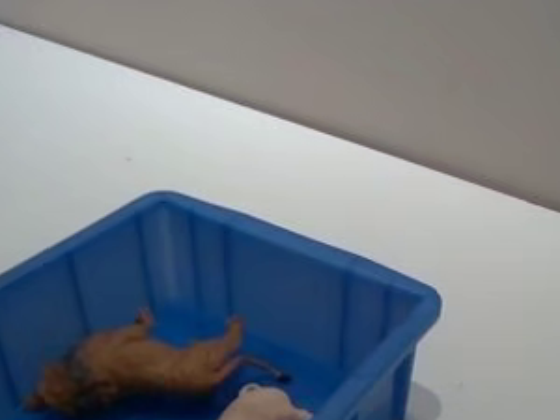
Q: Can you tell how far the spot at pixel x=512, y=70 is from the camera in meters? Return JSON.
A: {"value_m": 0.540}
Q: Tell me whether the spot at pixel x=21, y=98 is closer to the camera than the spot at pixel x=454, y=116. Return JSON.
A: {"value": false}
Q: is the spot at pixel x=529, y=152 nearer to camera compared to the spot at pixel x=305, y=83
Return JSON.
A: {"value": true}
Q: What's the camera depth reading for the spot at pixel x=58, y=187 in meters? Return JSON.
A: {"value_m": 0.579}
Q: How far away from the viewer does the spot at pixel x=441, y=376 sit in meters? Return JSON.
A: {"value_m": 0.393}
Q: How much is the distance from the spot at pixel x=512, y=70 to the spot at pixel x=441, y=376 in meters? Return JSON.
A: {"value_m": 0.259}
